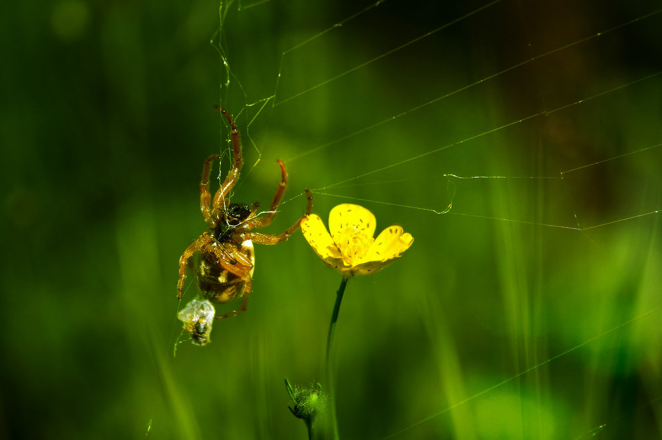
What's the depth of the spider at [230, 234] in this frame in cm? Digits only.
11.3
Would you say the point at [495, 219] sits under 18 centimeters away from the camera? Return a boolean.
True
Taking depth into account, what's the distance between the point at [416, 327] and the yellow flower at [354, 240] in cm? Digits only.
3.6
Please tell me the depth of the yellow flower at [354, 240] as seen from the camera. Give it in cm. Digits only.
9.3
What is the distance between the point at [495, 219] and the spider at [230, 234], measured point to point in cm? Digits only.
5.6
distance from camera to the point at [59, 199] in cm? Digits only.
12.7
what depth is the point at [416, 327] at
Give it in cm. Digits only.
12.1
